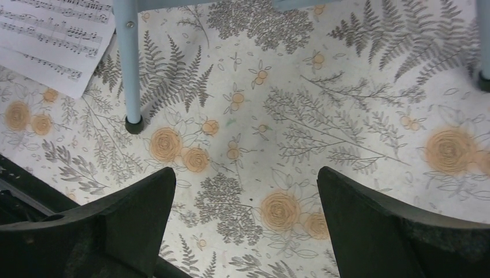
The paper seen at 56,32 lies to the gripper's left.
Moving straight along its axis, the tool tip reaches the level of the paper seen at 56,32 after 23.3 cm.
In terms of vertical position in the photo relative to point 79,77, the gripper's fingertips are further down.
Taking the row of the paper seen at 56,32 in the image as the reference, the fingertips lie below it.
